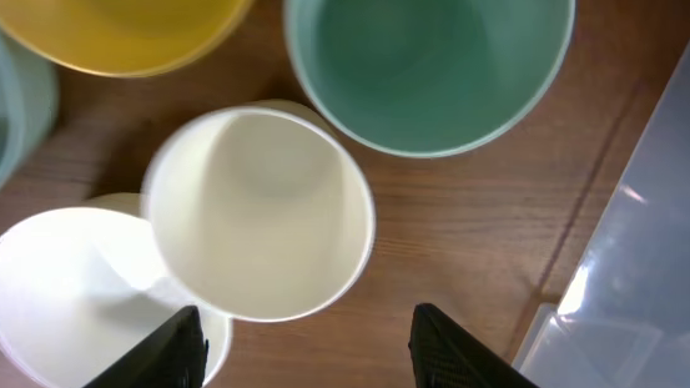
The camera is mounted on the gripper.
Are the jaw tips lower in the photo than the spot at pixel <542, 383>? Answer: no
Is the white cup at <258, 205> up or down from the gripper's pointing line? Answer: down
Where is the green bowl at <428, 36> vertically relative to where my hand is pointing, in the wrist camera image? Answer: up by 5.1 cm
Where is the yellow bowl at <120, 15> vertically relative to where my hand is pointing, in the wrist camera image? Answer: up by 6.0 cm
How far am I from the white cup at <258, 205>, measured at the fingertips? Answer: 12.5 cm
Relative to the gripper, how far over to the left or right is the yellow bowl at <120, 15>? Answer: left by 8.9 cm
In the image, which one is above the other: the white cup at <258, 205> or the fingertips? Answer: the white cup at <258, 205>
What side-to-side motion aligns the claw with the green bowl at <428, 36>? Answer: right by 5.4 cm
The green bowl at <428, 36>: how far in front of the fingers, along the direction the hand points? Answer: 12.4 cm
